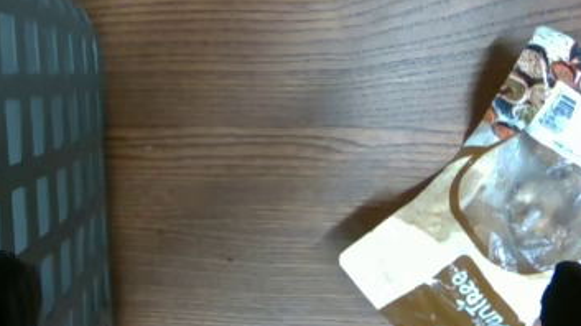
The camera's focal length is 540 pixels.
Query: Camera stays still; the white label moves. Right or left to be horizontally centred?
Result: left
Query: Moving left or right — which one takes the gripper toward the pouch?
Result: right
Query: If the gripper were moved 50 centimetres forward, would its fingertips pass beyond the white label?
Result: yes
